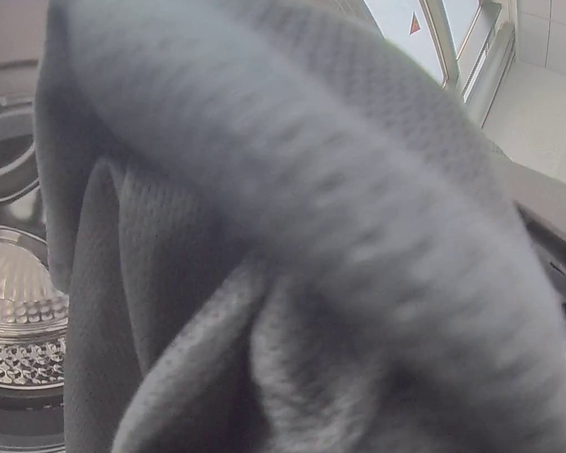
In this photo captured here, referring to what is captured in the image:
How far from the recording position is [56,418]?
0.22 metres

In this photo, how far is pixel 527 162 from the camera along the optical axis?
1908 millimetres

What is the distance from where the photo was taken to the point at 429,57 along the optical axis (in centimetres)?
161.3

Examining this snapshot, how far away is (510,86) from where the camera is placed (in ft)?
6.68

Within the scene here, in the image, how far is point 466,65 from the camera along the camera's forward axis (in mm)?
1853

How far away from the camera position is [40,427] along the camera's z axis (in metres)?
0.19

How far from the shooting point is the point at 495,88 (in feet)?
6.33

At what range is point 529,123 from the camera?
1933 millimetres
